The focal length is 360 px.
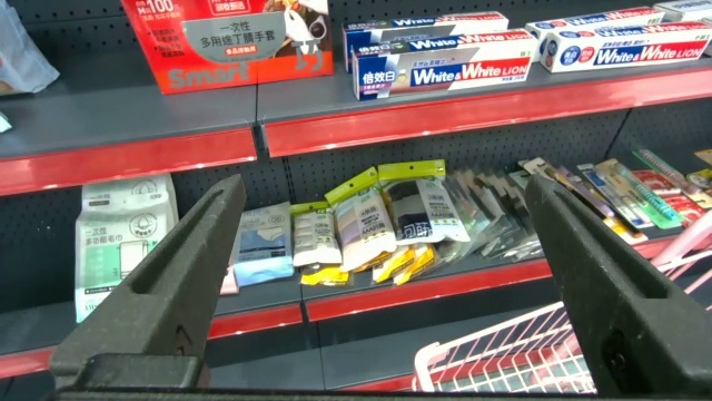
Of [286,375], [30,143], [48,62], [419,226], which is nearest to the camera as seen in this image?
[30,143]

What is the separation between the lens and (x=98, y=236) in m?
0.732

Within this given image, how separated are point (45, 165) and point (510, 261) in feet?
2.514

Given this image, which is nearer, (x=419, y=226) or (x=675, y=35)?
(x=675, y=35)

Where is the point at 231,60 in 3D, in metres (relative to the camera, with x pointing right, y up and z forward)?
(-0.154, 0.185, 0.488)

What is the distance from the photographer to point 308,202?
0.900 meters

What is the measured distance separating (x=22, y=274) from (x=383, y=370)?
34.59 inches

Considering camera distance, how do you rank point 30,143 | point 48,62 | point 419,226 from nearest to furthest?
point 30,143 → point 48,62 → point 419,226

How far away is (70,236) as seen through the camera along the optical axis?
83.5 centimetres

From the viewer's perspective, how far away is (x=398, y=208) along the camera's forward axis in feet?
2.512

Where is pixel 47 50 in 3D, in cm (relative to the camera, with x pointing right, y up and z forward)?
(-48.6, 24.4, 60.3)

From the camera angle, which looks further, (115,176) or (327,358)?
(327,358)

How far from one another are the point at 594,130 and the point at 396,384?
829mm

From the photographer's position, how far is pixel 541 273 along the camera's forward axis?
75.9 centimetres

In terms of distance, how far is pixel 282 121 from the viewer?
0.444 metres

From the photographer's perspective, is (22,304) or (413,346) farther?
(413,346)

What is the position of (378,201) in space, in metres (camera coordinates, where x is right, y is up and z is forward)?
(0.063, 0.000, 0.807)

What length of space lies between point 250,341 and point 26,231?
0.597 m

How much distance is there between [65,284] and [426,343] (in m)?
0.890

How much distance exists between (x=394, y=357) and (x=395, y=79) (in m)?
0.824

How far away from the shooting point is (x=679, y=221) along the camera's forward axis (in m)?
0.820

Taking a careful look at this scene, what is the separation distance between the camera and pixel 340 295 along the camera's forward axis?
0.734 meters

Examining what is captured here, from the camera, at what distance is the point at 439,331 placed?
107.1 cm
